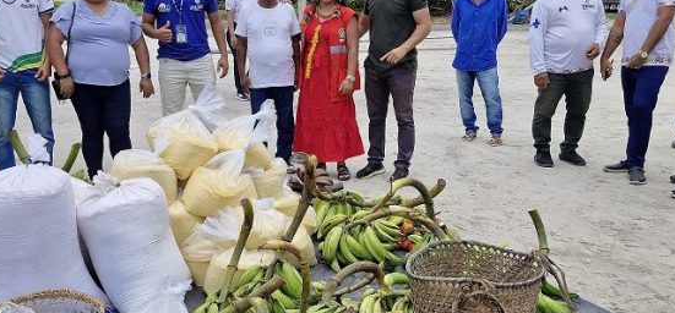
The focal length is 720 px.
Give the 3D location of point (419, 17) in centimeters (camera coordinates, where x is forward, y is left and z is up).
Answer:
(582, -65, 111)

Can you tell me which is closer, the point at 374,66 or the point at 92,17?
the point at 92,17

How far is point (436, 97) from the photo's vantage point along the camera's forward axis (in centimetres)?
1077

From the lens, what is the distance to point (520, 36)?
21.0m

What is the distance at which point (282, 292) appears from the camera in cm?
352

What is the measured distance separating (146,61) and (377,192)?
85.1 inches

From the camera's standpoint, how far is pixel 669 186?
6196mm

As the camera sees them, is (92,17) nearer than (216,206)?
No

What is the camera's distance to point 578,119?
6.82 meters

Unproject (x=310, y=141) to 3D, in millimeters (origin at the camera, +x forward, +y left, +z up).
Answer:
(6144, 234, 130)

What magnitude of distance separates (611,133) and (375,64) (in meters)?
3.46

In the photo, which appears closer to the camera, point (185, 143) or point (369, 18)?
point (185, 143)

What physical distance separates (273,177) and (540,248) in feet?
5.79

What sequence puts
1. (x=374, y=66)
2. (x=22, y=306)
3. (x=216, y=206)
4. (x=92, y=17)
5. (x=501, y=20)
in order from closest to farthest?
1. (x=22, y=306)
2. (x=216, y=206)
3. (x=92, y=17)
4. (x=374, y=66)
5. (x=501, y=20)

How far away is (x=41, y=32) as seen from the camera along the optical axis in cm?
508

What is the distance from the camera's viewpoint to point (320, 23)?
588cm

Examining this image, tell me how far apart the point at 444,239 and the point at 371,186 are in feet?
8.50

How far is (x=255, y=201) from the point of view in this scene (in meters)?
4.15

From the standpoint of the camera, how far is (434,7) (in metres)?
29.2

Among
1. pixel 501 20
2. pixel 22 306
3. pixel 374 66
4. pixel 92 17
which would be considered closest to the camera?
pixel 22 306

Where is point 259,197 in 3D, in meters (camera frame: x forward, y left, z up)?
(4.48, 0.49, -0.26)

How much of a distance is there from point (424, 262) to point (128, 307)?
4.93 feet

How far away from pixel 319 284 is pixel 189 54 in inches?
115
